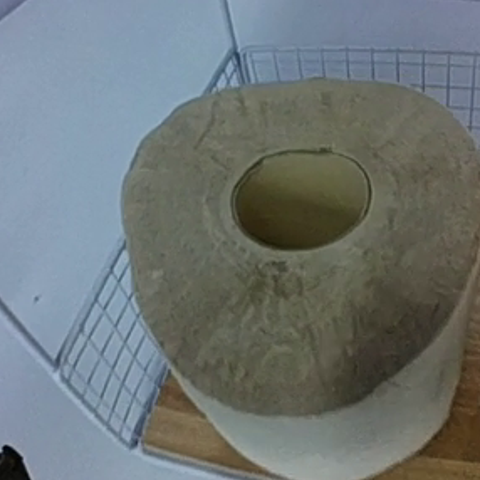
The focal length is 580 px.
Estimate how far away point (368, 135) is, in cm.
17.9
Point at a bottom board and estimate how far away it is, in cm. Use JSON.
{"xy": [453, 479], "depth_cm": 20.0}
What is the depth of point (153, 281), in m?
0.15
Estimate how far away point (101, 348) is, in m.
0.28
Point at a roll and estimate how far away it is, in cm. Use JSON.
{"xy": [304, 219], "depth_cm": 18.0}
